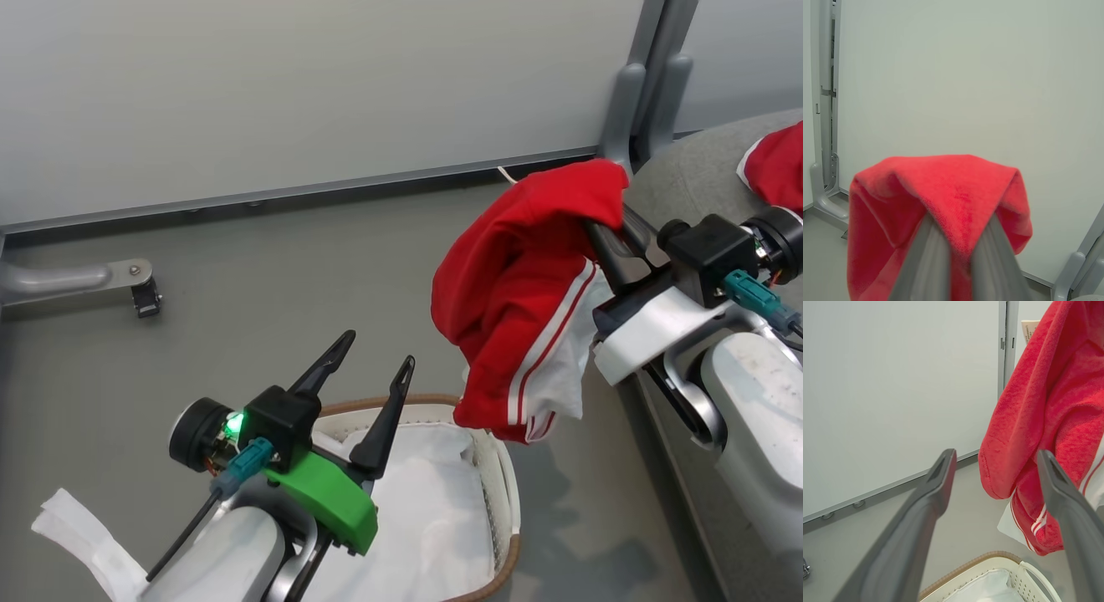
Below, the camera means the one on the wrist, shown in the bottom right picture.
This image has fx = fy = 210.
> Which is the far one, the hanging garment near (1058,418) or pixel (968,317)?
Pixel (968,317).
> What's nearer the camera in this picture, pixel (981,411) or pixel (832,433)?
Pixel (832,433).
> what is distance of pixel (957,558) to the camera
Approx. 574 mm.
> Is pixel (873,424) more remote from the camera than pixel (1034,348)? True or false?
True.
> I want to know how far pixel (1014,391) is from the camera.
Approx. 179 mm.
